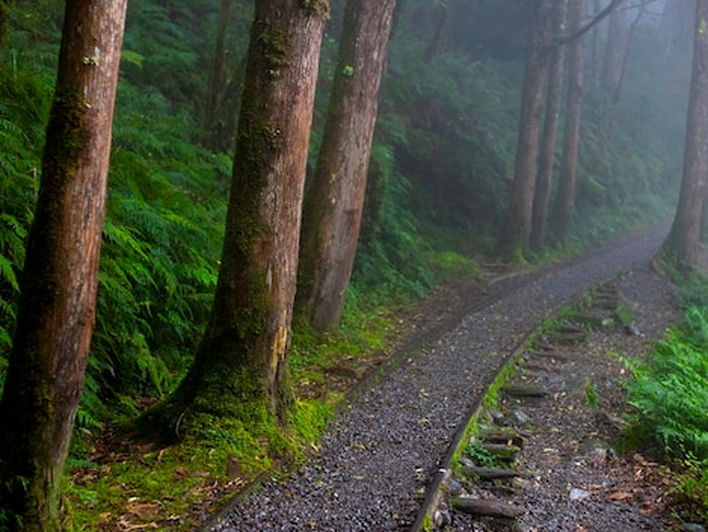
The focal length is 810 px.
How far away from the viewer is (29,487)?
4.31m

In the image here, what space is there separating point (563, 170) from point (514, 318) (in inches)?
477

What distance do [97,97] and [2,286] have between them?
7.72ft

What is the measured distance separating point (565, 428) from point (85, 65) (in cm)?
621

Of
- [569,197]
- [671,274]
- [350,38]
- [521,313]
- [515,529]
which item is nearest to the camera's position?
[515,529]

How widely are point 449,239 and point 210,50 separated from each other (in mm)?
7939

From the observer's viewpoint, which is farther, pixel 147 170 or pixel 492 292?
pixel 492 292

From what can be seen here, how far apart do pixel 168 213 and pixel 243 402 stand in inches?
95.2

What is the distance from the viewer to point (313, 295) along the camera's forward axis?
10588mm

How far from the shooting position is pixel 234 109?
502 inches

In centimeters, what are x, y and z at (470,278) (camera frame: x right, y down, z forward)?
(251, 28, 1748)

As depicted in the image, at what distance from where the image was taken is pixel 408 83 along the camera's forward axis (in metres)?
21.3

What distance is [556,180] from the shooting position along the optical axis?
26928mm

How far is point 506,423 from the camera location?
27.5ft

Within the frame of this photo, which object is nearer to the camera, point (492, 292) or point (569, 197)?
point (492, 292)

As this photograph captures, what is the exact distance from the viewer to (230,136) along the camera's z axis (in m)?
12.7

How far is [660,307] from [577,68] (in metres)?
10.4

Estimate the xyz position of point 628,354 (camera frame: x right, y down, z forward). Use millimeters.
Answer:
(4100, 1317, 12092)

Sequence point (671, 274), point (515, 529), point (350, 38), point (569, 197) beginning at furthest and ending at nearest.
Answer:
point (569, 197) > point (671, 274) > point (350, 38) > point (515, 529)

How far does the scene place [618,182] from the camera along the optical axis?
105ft

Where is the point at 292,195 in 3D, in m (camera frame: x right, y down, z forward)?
(-0.54, -0.61, 7.07)

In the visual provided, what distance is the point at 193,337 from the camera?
857 cm

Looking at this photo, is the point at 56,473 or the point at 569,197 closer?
the point at 56,473
